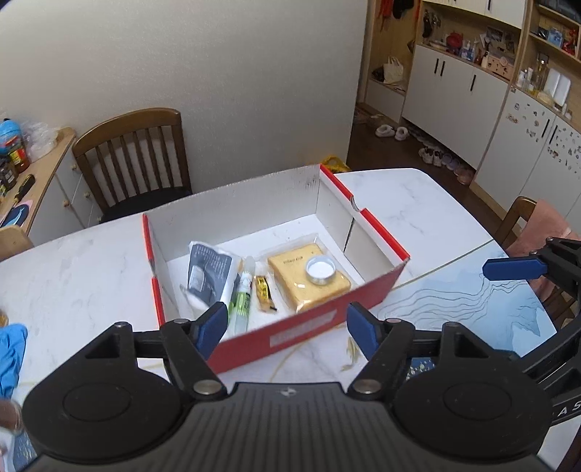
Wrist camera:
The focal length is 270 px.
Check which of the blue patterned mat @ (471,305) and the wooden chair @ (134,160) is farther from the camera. The wooden chair
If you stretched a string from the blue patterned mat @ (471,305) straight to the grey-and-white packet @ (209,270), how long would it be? Approx. 41.8 cm
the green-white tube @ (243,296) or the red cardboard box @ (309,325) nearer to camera The red cardboard box
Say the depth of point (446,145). Approx. 202.0 cm
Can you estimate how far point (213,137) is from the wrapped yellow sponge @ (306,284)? Approx. 96.5 cm
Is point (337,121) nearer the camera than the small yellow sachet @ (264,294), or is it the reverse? The small yellow sachet @ (264,294)
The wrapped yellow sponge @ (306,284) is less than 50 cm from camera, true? Yes
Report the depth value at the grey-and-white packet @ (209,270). Approx. 34.8 cm
